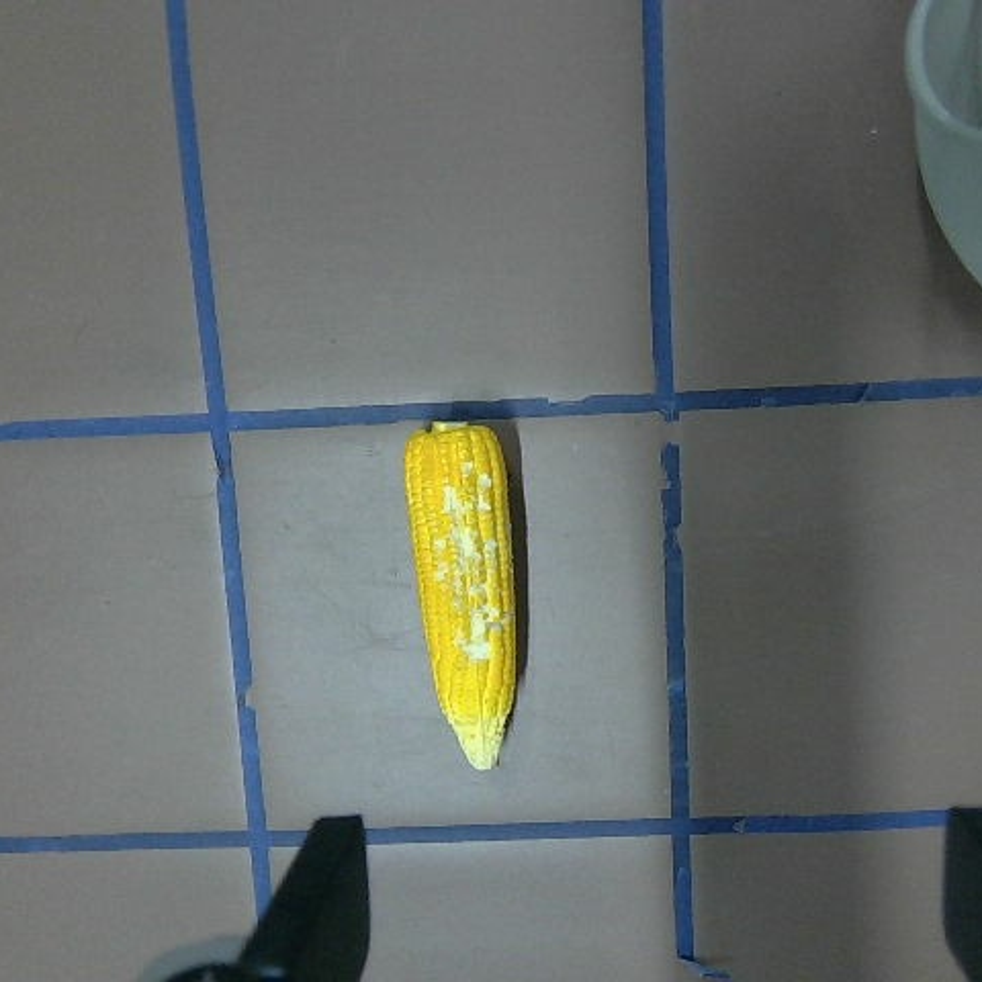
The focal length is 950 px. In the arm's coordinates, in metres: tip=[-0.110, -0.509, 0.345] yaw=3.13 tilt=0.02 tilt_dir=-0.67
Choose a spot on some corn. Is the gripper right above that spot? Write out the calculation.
Corn: at (457, 496)
Going straight down, the gripper lands at: (614, 537)
Error right in the image: about -0.076 m
Error up in the image: about 0.028 m
Image right, in the arm's axes = (cos(yaw), sin(yaw)) = (cos(3.13), sin(3.13)) = (-1.000, 0.012)
Image up, in the arm's axes = (-sin(yaw), cos(yaw)) = (-0.012, -1.000)
Move = error right * image right + error up * image up = -0.076 * (-1.000, 0.012) + 0.028 * (-0.012, -1.000) = (0.076, -0.029) m
New position = tip + move = (-0.110, -0.509) + (0.076, -0.029) = (-0.034, -0.538) m
Length of the move = sqrt(0.076^2 + (-0.029)^2) = 0.081 m
Lined up (within 0.02 m)? 0.081 >= 0.02, so no
